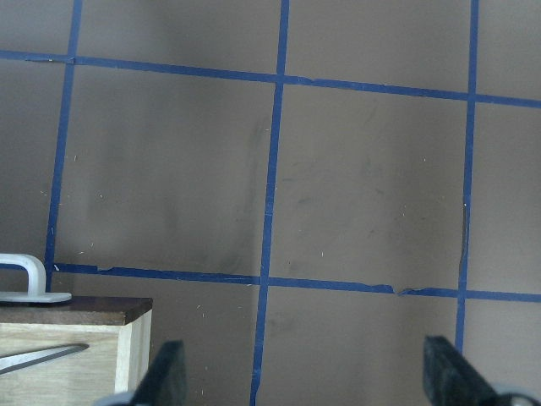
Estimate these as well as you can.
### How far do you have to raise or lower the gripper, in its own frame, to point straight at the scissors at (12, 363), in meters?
Down by 0.090m.

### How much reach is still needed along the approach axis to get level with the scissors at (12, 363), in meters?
Roughly 0.151m.

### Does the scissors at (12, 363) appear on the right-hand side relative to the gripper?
No

